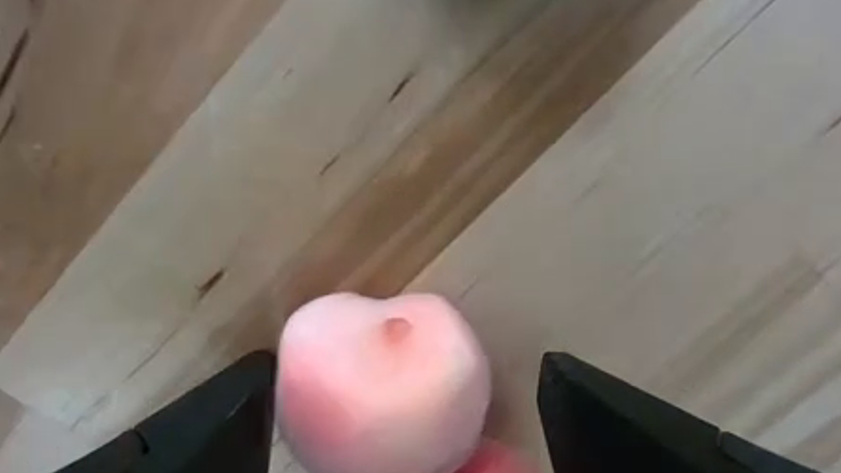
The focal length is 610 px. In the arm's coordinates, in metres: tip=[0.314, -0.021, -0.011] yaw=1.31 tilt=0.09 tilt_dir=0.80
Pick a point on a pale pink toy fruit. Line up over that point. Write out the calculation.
Pale pink toy fruit: pixel (382, 396)
Spot straight below the gripper: (419, 384)
Error right in the picture ≈ -0.009 m
Error up in the picture ≈ 0.013 m
Picture right, in the arm's axes = (cos(yaw), sin(yaw)) = (cos(1.31), sin(1.31)) = (0.258, 0.966)
Picture up, in the arm's axes = (-sin(yaw), cos(yaw)) = (-0.966, 0.258)
Move = error right × picture right + error up × picture up = -0.009 × (0.258, 0.966) + 0.013 × (-0.966, 0.258) = (-0.015, -0.005) m
New position = tip + move = (0.314, -0.021) + (-0.015, -0.005) = (0.299, -0.026) m
Distance to move = √((-0.015)² + (-0.005)²) = 0.016 m
Lined up before moving (within 0.02 m)? 0.016 < 0.02, so yes
